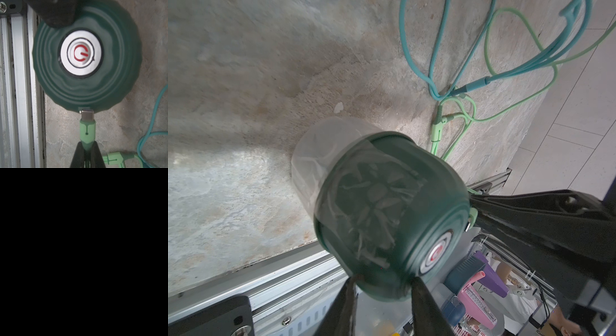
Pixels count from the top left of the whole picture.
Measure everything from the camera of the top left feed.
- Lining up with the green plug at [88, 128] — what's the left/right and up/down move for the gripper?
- right: 0.0 inches / up: 1.0 inches
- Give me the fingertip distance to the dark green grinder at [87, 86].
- about 2.0 inches
